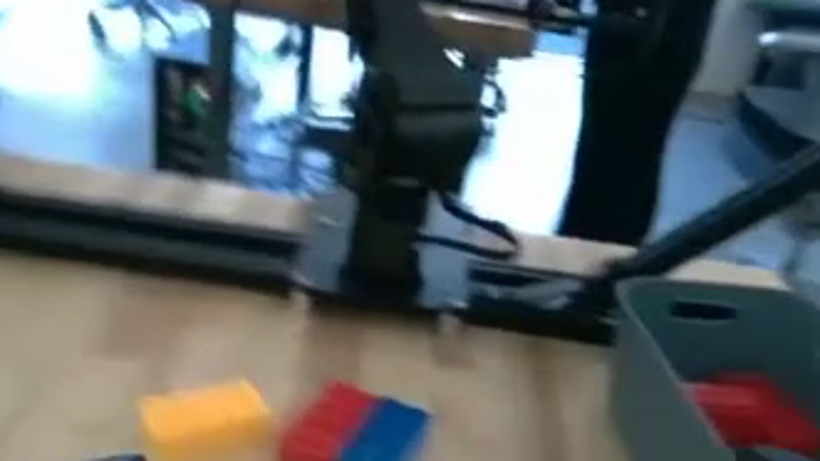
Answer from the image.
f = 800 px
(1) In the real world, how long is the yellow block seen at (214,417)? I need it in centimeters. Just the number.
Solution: 6.4
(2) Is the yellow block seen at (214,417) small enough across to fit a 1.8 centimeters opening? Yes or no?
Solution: No.
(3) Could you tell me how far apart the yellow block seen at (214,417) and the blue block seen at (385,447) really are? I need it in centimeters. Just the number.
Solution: 9.2
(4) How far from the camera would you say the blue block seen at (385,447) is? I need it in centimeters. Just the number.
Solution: 42.6
